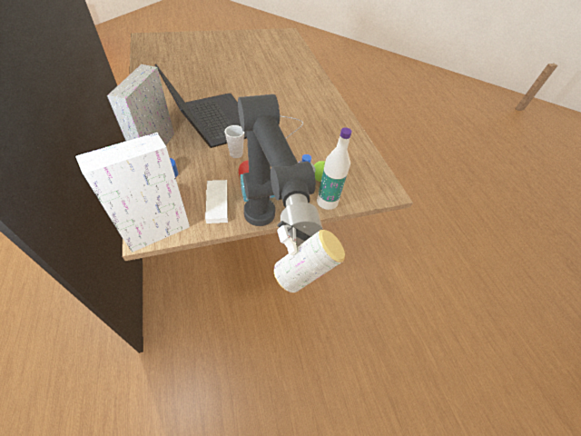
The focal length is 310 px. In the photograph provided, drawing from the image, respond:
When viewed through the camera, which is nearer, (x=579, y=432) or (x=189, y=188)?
(x=189, y=188)

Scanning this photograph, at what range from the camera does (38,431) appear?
4.260ft

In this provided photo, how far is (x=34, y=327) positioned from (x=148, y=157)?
1.425 metres

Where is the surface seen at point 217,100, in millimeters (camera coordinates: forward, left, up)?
(1402, 330, 531)

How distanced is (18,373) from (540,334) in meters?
2.667

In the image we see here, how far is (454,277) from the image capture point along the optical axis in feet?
6.306

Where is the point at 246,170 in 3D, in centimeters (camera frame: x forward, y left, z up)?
(107.1, 15.2, 16.4)

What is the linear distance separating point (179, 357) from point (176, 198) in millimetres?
1008

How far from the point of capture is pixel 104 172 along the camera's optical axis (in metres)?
0.686

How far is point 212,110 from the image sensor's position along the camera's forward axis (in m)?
1.354

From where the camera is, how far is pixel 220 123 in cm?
129.8

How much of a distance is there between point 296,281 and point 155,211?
0.505 m

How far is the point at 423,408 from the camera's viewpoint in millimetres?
1470

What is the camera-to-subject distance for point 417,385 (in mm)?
1528

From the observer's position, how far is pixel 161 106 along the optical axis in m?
1.114

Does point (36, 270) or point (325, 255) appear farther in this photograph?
point (36, 270)

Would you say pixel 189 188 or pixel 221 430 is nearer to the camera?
pixel 189 188
